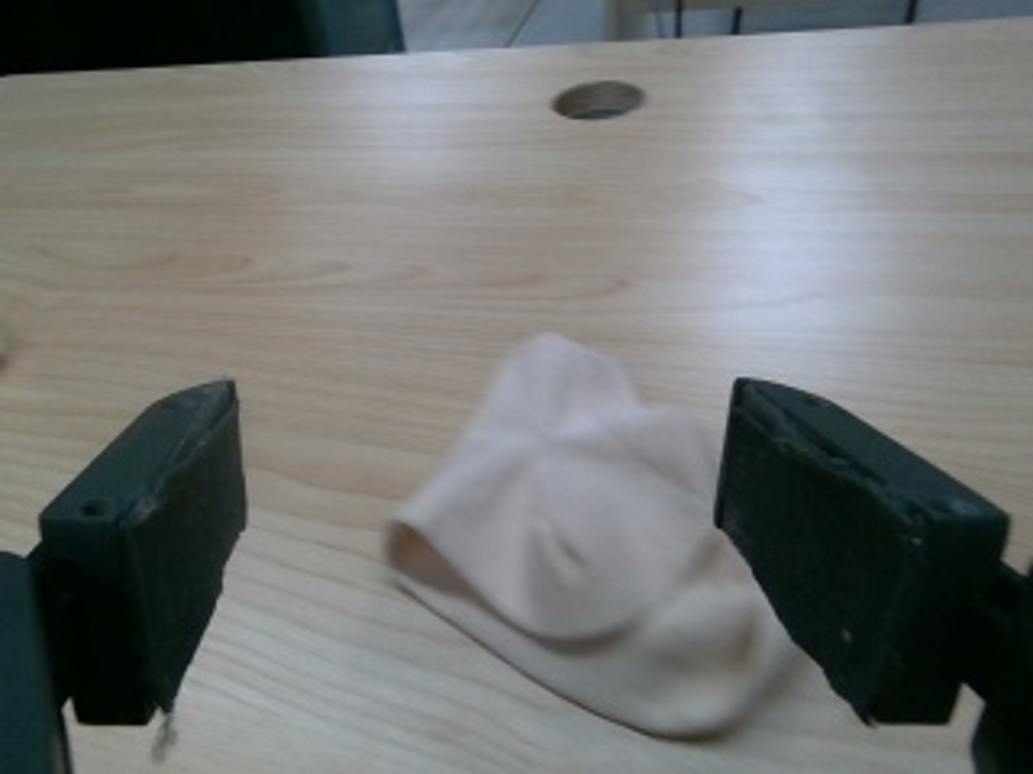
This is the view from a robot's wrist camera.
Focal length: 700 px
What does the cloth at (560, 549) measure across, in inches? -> Approximately 3.8 inches
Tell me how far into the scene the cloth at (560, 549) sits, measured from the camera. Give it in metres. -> Approximately 0.172 metres
